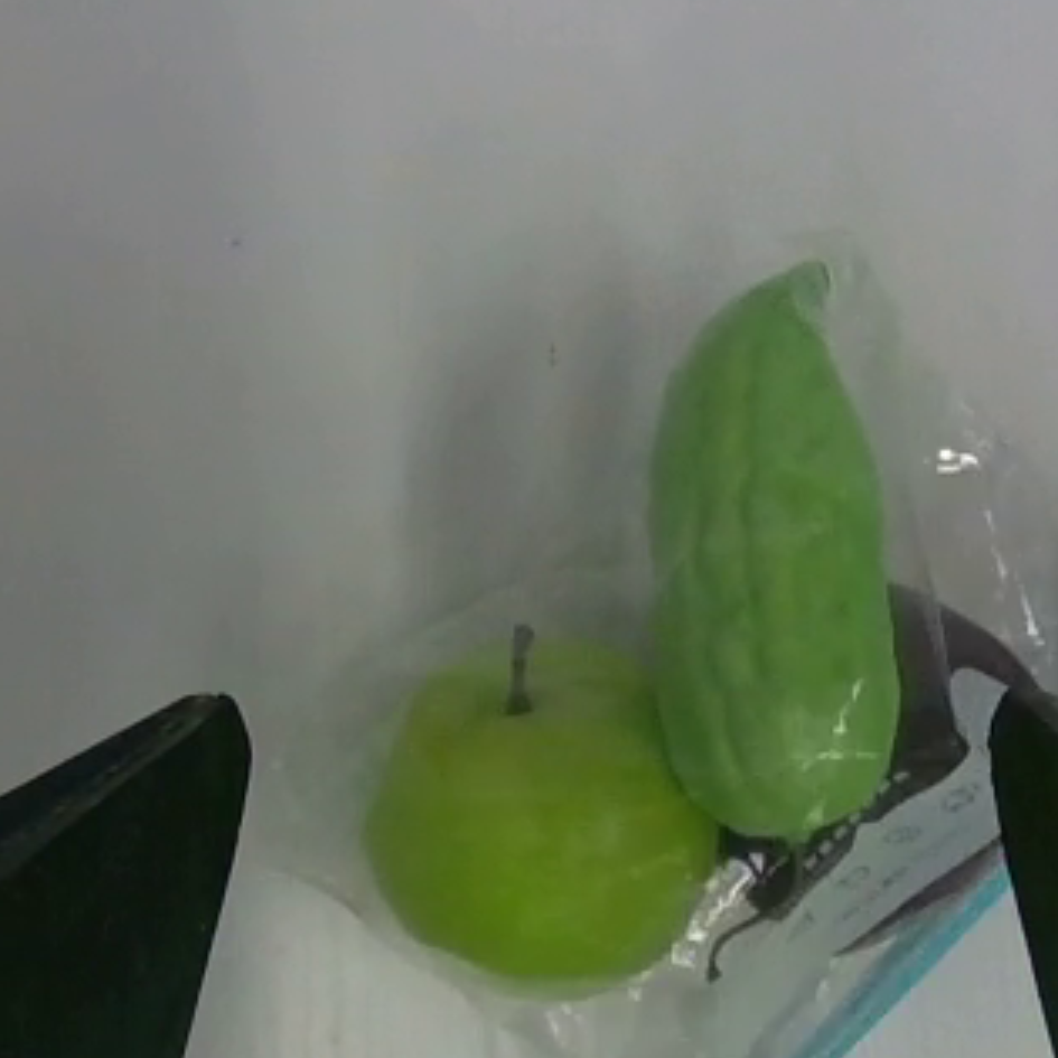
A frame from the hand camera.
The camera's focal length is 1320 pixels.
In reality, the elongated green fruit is forty-six millimetres wide.
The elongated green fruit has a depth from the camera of two hundred fifty millimetres.
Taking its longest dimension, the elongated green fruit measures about one hundred sixteen millimetres.
